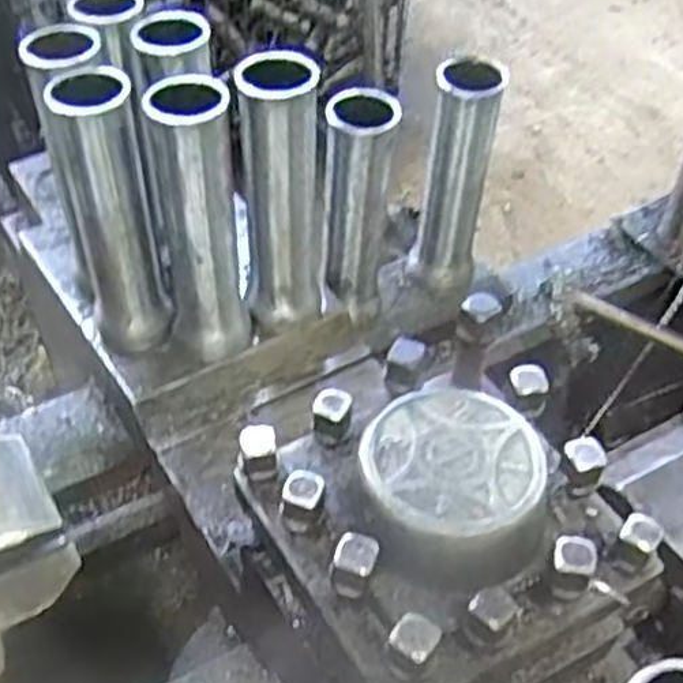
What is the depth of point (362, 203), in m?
0.66
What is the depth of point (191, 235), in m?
0.57
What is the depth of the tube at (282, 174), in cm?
61.0
